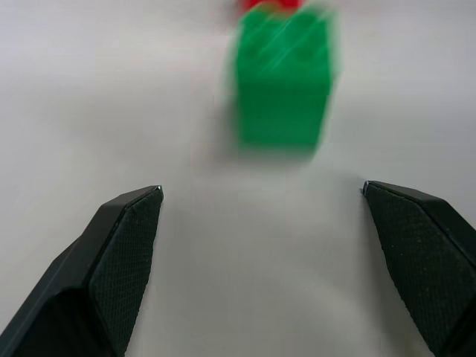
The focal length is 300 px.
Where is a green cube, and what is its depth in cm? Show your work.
Location: (282, 77)
Opposite edges: (233, 70), (333, 78)
Size in the image = √((333 - 233)² + (78 - 70)²) = 100 px
Actual size ≈ 2.8 cm
Depth = focal length · actual size / size in the image = 300 · 2.8 / 100 = 8.4 cm
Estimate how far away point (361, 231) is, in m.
0.090
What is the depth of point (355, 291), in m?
0.081
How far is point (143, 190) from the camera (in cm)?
9.3
